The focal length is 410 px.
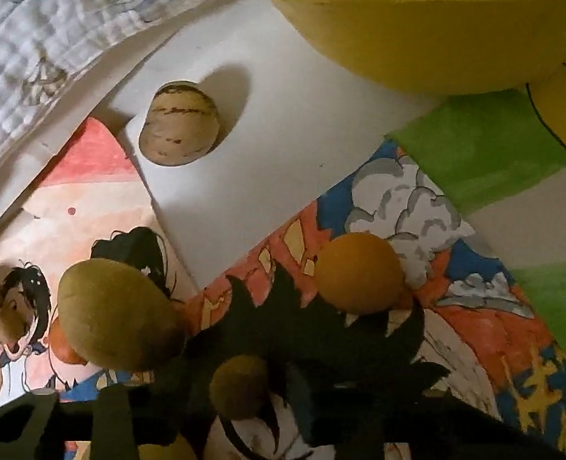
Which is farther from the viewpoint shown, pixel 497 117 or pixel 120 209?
pixel 120 209

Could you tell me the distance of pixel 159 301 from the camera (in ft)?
0.631

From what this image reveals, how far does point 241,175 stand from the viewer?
23.1 cm

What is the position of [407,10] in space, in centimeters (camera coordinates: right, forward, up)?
(3.9, 10.8, 6.6)

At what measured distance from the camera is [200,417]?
0.189 m

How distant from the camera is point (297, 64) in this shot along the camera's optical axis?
23.8 cm

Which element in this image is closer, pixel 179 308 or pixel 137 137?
pixel 179 308

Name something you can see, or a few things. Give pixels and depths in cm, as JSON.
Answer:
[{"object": "cartoon drawings", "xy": [480, 331], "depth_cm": 15.0}, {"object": "small brown fruit", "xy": [239, 387], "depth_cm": 16.7}, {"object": "yellow bowl", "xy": [453, 39], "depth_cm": 12.3}]

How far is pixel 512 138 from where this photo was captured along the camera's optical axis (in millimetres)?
175

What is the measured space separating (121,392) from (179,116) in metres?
0.160

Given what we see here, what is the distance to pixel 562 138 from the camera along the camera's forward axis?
0.539ft

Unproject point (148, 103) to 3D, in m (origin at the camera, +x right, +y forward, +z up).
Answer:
(-0.095, 0.277, 0.093)

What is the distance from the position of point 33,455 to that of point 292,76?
231 mm

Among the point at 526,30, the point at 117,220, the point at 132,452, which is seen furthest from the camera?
the point at 117,220

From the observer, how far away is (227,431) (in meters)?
0.181

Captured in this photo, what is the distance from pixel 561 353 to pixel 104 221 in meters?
0.273

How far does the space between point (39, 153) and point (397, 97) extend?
0.768 feet

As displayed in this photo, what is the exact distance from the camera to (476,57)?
0.441 ft
